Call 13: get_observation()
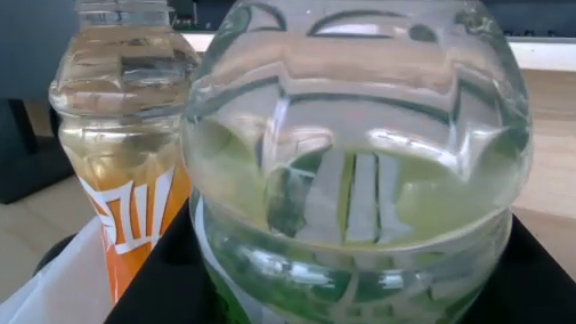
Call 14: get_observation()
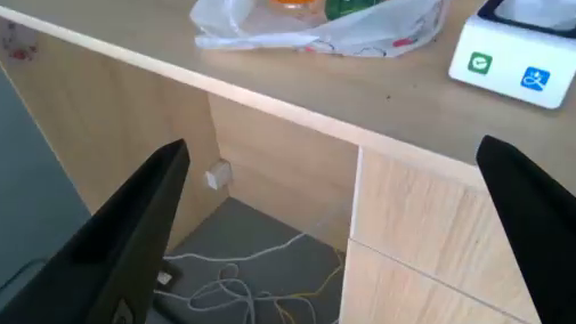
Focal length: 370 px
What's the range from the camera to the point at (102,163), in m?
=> Roughly 1.026 meters from the viewpoint.
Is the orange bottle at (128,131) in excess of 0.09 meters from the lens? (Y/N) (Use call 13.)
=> Y
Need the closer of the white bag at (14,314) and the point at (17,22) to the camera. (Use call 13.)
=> The closer one is the white bag at (14,314).
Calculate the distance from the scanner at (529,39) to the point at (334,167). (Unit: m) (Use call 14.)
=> That's roughly 0.822 meters.
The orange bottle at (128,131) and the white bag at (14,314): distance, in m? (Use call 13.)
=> Straight line: 0.114 meters.
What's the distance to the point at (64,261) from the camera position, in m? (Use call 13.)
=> I'd estimate 0.199 meters.
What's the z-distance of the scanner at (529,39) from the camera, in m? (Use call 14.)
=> Its depth is about 0.293 meters.
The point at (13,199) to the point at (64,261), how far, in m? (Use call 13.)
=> It's about 0.324 meters.
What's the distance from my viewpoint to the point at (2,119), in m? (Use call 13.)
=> About 0.561 meters from the camera.
